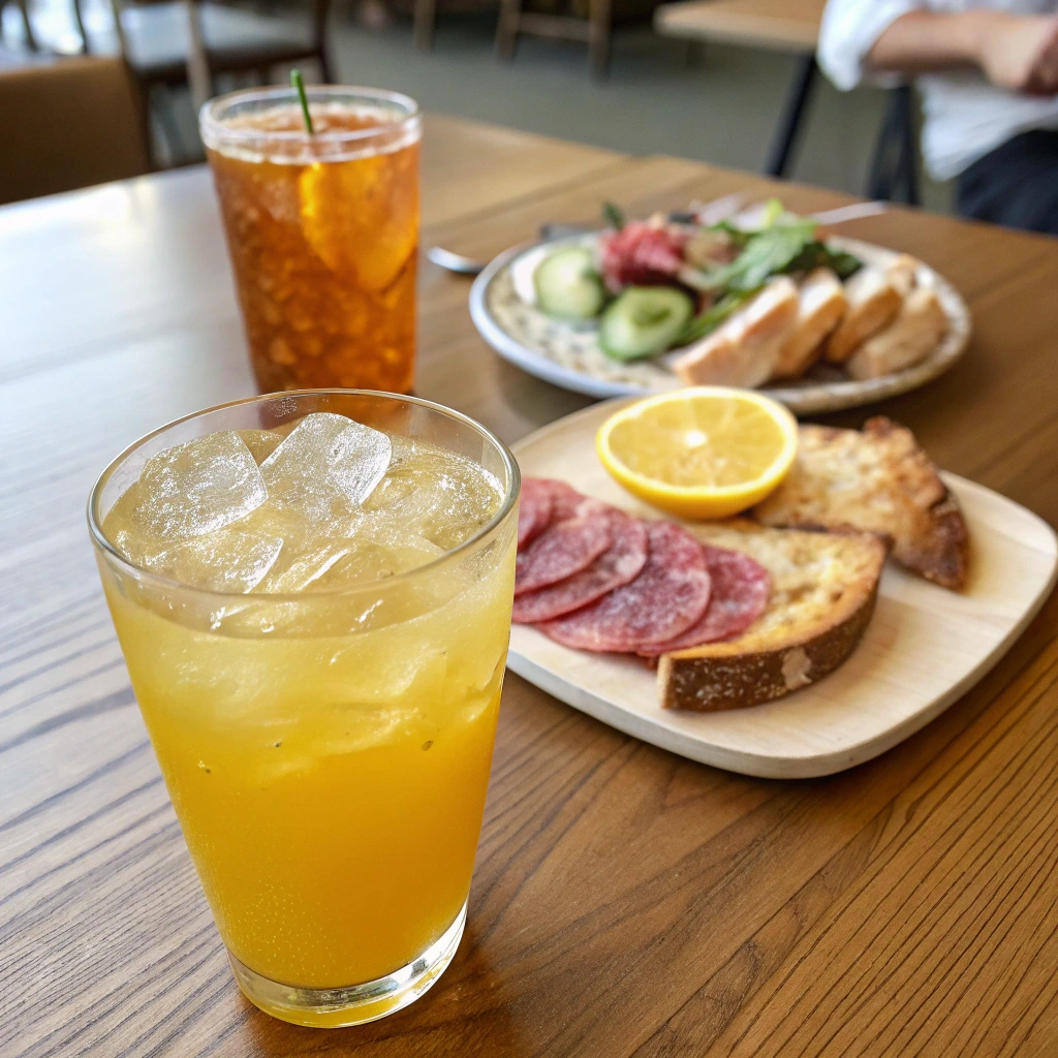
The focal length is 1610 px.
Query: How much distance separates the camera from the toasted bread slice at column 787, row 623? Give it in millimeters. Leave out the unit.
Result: 501
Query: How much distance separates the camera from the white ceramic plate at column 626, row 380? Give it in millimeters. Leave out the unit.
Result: 654
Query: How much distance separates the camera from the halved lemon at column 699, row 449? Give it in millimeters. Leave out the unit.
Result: 565
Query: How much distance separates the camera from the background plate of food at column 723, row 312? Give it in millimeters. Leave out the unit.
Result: 676
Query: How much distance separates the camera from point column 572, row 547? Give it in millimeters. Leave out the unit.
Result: 519
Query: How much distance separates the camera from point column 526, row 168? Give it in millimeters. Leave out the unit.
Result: 892
